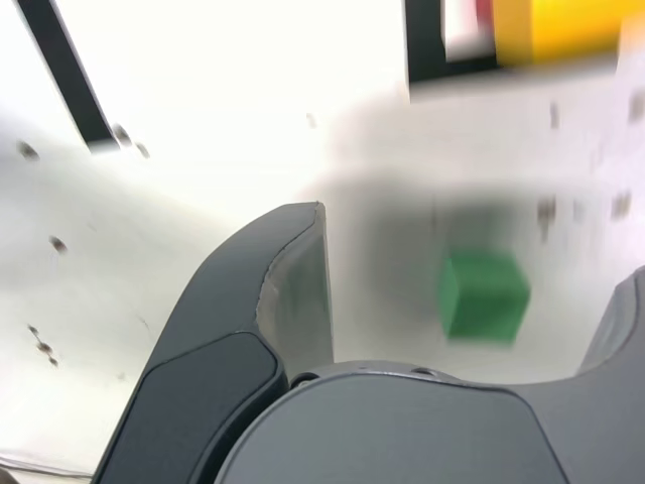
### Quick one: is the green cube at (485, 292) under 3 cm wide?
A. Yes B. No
B

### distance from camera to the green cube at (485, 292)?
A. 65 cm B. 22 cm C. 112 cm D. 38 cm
B

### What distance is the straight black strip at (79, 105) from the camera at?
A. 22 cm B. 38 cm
A

